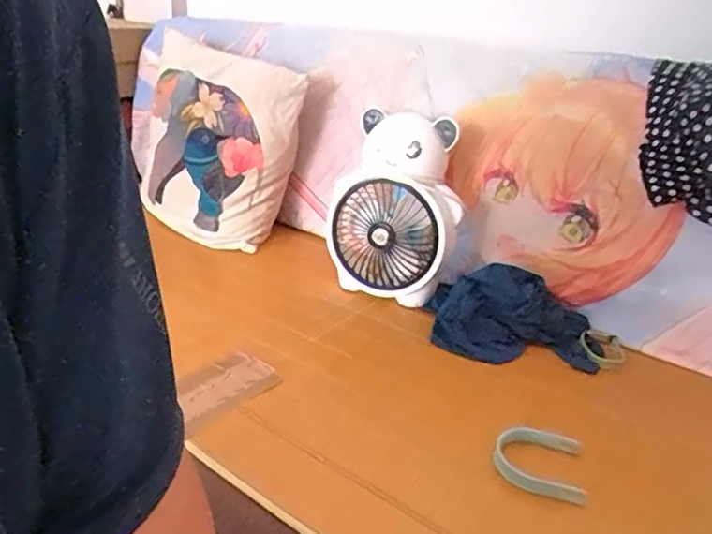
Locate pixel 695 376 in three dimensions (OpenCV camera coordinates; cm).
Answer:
(48.4, 15.6, 81.8)

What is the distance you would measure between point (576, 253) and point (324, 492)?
0.554m

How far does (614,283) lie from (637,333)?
0.083 meters

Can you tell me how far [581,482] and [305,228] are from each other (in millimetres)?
772

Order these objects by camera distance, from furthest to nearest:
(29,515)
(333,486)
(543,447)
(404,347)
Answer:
(404,347)
(543,447)
(333,486)
(29,515)

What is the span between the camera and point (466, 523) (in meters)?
0.551

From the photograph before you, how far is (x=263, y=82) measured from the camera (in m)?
1.085

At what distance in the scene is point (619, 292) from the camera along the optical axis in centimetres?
85.7

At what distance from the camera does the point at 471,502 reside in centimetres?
57.7

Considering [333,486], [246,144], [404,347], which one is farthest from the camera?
[246,144]

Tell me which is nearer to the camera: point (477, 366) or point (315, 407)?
point (315, 407)

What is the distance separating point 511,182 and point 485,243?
0.407 feet

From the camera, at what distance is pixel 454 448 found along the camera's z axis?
2.125 ft

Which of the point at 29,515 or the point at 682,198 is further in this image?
the point at 682,198

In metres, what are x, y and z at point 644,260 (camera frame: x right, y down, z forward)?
(0.417, -0.009, 0.831)

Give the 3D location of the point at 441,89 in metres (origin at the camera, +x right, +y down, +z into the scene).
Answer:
(0.152, -0.314, 1.014)

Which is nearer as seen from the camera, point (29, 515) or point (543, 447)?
point (29, 515)

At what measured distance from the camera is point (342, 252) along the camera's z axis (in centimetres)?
101.9

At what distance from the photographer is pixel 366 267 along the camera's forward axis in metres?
0.995

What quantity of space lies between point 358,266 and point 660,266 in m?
0.472

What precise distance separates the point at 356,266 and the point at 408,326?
0.516ft

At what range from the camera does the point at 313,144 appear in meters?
1.160

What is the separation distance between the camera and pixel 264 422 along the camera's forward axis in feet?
2.129
